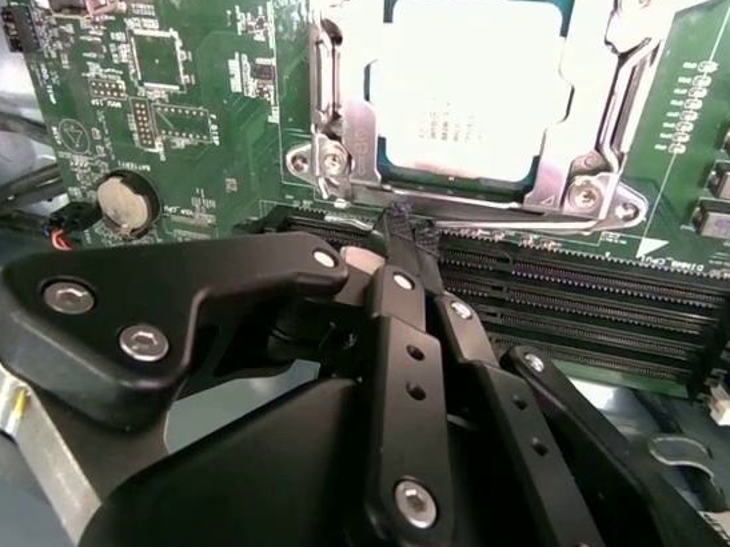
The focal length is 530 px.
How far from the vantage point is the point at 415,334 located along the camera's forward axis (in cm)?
9.9

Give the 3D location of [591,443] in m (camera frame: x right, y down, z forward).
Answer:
(0.043, 0.032, 0.099)

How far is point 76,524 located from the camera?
6.2cm

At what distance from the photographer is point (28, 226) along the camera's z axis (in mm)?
235

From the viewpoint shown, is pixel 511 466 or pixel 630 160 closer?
pixel 511 466

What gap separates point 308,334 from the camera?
0.11m

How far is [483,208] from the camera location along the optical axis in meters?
0.15

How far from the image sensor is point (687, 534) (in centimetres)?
8.3

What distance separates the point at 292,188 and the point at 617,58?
0.315ft

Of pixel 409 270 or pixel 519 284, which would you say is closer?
pixel 409 270

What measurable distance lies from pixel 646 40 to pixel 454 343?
8.0 cm

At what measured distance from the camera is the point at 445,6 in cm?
12.2

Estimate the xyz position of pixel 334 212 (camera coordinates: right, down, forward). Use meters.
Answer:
(-0.010, -0.019, 0.169)

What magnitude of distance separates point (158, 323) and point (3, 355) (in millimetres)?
20

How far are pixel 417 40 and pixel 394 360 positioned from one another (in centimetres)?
8.1

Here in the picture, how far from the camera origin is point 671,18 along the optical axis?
115 mm

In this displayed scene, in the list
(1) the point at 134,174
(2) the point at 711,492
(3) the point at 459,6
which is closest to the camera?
(3) the point at 459,6

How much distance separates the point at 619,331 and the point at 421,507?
122 mm

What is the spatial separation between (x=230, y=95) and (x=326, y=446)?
119 mm

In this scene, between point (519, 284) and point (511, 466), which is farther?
point (519, 284)

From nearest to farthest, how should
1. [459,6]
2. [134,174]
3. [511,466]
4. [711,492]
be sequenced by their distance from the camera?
[511,466] < [459,6] < [711,492] < [134,174]

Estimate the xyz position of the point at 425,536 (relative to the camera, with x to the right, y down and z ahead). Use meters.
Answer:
(0.007, 0.030, 0.060)

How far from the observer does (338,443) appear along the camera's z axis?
0.07 m
